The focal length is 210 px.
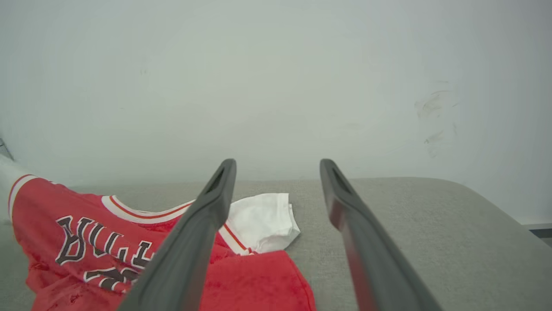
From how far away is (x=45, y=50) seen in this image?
1.797 feet

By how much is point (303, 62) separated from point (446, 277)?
47.6cm

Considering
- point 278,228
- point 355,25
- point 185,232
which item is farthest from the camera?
point 355,25

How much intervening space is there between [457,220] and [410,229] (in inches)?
3.26

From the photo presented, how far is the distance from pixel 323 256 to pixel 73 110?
0.797 meters

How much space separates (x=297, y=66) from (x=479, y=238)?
1.528 feet

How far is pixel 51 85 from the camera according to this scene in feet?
1.919

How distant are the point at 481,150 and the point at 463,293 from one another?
540 mm

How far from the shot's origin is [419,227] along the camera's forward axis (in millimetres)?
291

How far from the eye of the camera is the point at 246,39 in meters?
0.502

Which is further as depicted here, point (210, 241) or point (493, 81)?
point (493, 81)

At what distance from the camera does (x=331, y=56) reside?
50.2cm

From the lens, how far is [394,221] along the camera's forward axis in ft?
0.996

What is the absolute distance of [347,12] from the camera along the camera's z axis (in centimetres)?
46.6

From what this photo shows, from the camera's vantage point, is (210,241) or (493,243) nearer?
(210,241)

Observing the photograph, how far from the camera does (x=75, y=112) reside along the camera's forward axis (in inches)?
24.04

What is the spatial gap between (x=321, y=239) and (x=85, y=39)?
0.749m

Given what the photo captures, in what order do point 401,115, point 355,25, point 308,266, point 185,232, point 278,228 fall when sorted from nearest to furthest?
point 185,232, point 308,266, point 278,228, point 355,25, point 401,115

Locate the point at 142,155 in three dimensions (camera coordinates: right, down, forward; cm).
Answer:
(-41.2, 0.6, 64.6)

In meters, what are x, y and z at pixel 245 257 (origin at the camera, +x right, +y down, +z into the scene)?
(-0.033, 0.118, 0.238)

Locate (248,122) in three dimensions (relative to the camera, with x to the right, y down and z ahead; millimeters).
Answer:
(-72, -85, 578)

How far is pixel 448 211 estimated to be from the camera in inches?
12.60

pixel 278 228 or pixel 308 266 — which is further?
pixel 278 228
